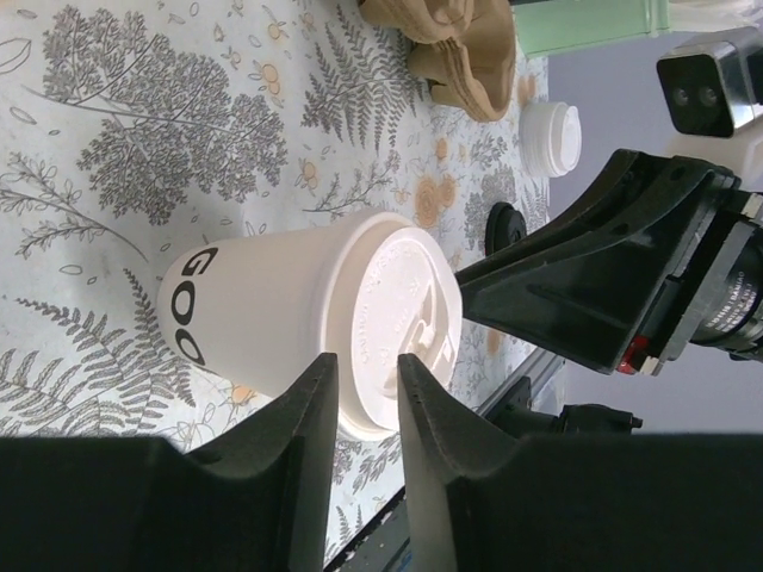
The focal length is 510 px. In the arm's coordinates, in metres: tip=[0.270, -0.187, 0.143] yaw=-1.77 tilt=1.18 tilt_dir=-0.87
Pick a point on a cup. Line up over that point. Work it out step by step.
Cup: at (341, 288)
Spot straight below the gripper: (117, 322)
Error right in the picture ≈ 0.014 m
Error up in the picture ≈ 0.017 m
Picture right, in the arm's axes = (cos(yaw), sin(yaw)) = (cos(-1.77), sin(-1.77)) = (-0.198, -0.980)
Picture up, in the arm's axes = (-sin(yaw), cos(yaw)) = (0.980, -0.198)
Move = error right × picture right + error up × picture up = 0.014 × (-0.198, -0.980) + 0.017 × (0.980, -0.198) = (0.014, -0.017) m
New position = tip + move = (0.270, -0.187) + (0.014, -0.017) = (0.284, -0.204) m
Length of the move = √(0.014² + (-0.017)²) = 0.022 m
Lined up already (within 0.02 m)? 0.022 ≥ 0.02, so no
